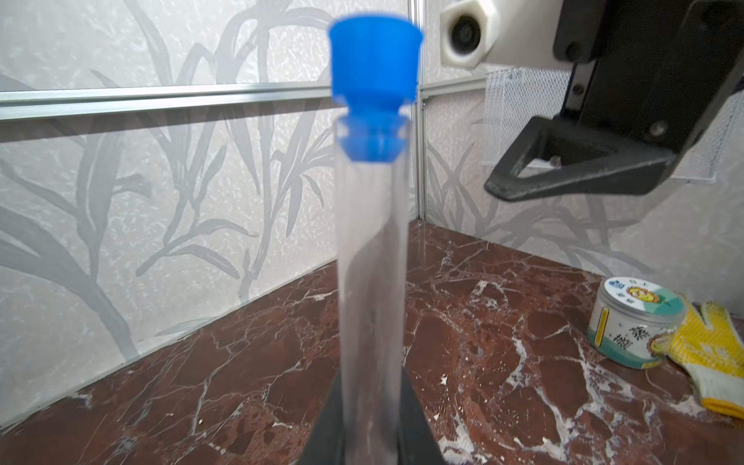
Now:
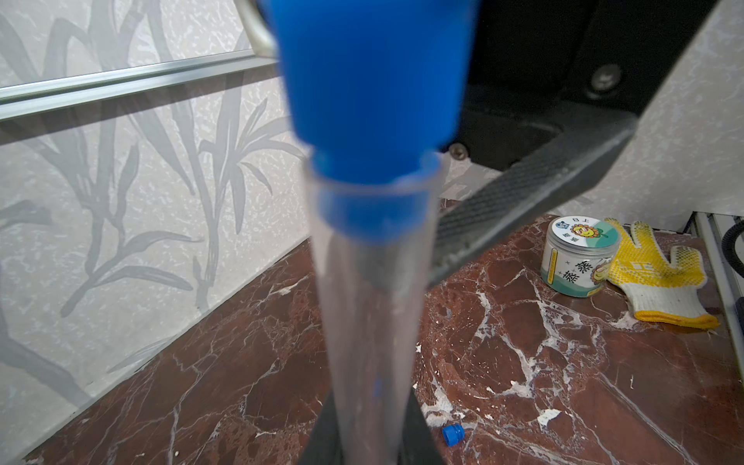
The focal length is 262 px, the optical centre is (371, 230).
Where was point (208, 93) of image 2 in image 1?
[289, 112]
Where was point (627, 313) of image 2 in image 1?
[691, 397]
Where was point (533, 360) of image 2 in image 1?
[570, 422]
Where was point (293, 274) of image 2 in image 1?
[329, 284]
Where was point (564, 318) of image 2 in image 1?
[611, 386]
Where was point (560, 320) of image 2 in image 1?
[607, 387]
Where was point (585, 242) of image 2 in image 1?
[642, 306]
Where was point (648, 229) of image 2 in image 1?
[723, 312]
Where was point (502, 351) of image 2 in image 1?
[535, 404]
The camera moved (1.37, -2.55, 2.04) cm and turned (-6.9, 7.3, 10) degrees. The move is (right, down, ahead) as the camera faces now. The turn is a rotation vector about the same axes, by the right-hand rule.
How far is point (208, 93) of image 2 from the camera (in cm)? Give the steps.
In image 1: (289, 112)
Lens distortion: small, but non-square pixels can throw off triangulation
Depth ≈ 49.8 cm
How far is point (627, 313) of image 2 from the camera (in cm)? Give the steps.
In image 1: (691, 397)
Lens distortion: small, but non-square pixels can throw off triangulation
Depth ≈ 36.0 cm
